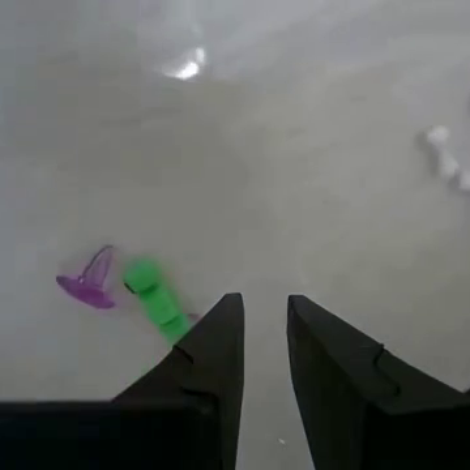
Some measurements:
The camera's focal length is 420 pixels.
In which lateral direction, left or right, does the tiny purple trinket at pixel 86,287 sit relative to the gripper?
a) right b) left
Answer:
b
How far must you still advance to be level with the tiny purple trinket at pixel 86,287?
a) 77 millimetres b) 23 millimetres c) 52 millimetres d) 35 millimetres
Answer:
c
